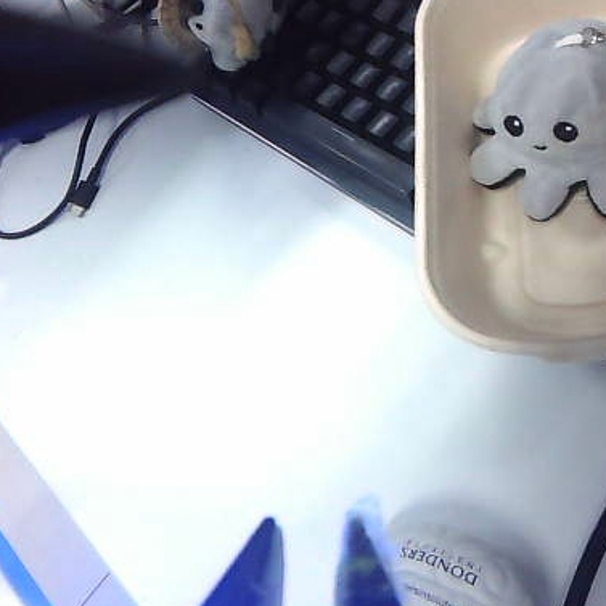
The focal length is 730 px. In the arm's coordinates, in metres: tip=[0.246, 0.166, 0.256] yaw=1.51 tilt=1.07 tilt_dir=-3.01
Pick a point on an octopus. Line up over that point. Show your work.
Octopus: at (571, 129)
Spot straight below the gripper: (557, 599)
Offset right in the picture ≈ 0.033 m
Offset up in the picture ≈ 0.156 m
Picture right, in the arm's axes = (cos(yaw), sin(yaw)) = (cos(1.51), sin(1.51)) = (0.061, 0.998)
Picture up, in the arm's axes = (-sin(yaw), cos(yaw)) = (-0.998, 0.061)
Move = offset right · picture right + offset up · picture up = 0.033 · (0.061, 0.998) + 0.156 · (-0.998, 0.061) = (-0.154, 0.042) m
Target = tip + move = (0.246, 0.166) + (-0.154, 0.042) = (0.092, 0.208) m
Length of the move = √((-0.154)² + 0.042²) = 0.160 m
Lined up already (within 0.02 m)? 0.160 ≥ 0.02, so no
